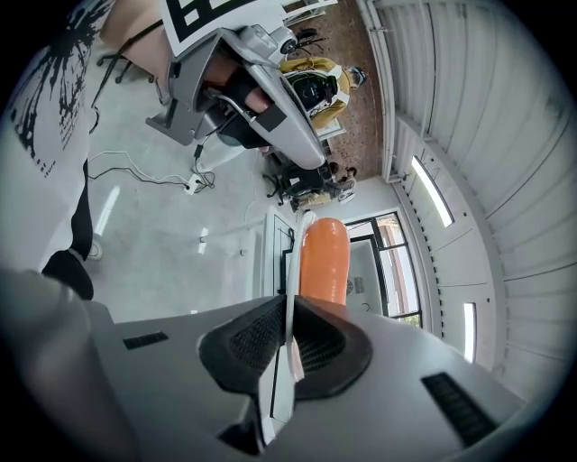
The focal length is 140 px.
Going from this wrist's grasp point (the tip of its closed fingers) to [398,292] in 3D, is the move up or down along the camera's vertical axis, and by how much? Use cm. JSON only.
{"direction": "down", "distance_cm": 141.0}

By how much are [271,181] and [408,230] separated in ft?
10.955

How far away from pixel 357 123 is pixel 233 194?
8.907ft

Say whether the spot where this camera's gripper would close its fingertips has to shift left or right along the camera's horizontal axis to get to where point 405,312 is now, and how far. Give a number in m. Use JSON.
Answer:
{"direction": "right", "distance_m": 2.617}

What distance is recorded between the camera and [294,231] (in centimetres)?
97.6

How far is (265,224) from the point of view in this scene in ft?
2.441

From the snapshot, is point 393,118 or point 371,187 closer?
point 393,118

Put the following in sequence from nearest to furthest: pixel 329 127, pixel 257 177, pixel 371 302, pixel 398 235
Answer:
pixel 371 302, pixel 329 127, pixel 257 177, pixel 398 235

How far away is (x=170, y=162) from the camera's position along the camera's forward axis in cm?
89.3

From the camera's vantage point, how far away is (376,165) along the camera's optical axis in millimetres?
3105

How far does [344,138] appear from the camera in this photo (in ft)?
8.200

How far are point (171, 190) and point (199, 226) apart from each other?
1.271ft

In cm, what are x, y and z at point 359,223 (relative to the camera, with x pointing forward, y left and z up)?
(357.5, -194.4, 17.3)

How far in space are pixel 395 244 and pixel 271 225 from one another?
3470mm

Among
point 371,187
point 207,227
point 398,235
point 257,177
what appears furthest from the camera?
point 371,187

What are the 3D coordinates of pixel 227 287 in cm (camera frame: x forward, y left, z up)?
(121.2, 60.9, -56.8)

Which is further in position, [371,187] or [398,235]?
[371,187]

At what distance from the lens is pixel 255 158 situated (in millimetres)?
2180

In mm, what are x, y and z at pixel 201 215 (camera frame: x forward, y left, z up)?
(1135, 819, 133)

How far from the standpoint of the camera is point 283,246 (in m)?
0.809

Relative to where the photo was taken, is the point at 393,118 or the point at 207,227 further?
the point at 393,118

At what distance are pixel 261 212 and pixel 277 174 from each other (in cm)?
115.4

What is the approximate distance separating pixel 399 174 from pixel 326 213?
229.7 cm

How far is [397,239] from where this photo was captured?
291.3 centimetres

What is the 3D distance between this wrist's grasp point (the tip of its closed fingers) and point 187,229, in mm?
1223

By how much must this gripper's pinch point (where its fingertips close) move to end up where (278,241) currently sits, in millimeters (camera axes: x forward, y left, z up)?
(663, 59, -15)

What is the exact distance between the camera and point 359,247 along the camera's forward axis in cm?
60.2
